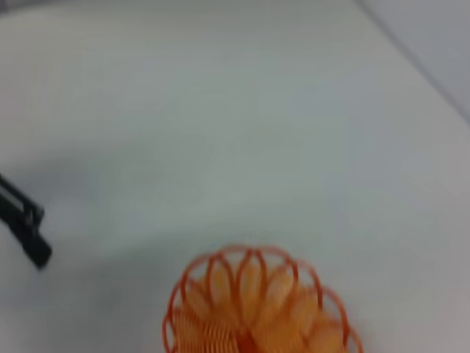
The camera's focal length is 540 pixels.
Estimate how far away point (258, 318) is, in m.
0.402
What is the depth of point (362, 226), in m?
0.458
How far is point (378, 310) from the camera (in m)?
0.413
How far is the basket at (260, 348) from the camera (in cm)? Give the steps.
Actual size ≈ 13.9 cm
Edges: (163, 345), (353, 330)
Size in the image = √((353 - 163)² + (345 - 330)²) = 191 px
Depth = focal length · actual size / size in the image = 540 · 13.9 / 191 = 39.3 cm
